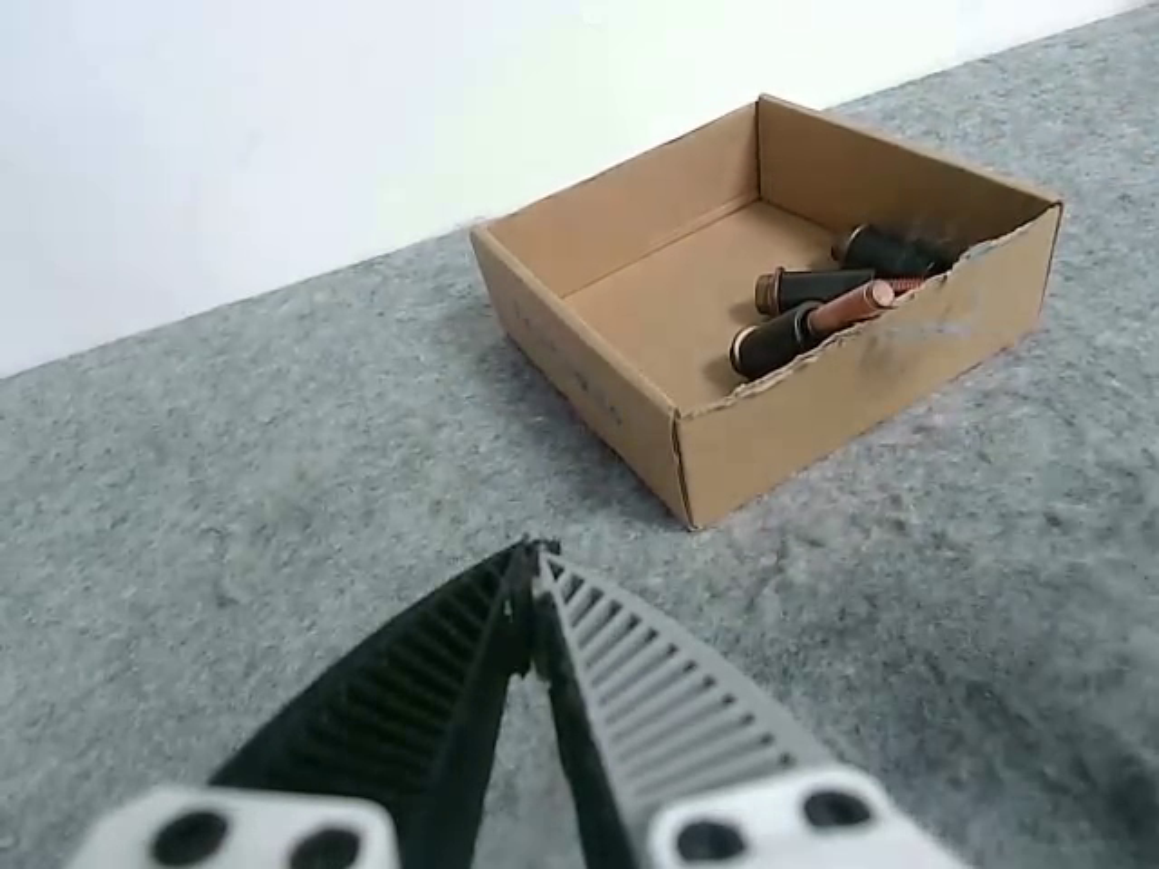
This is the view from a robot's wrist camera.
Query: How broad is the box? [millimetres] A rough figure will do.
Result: About 161 millimetres
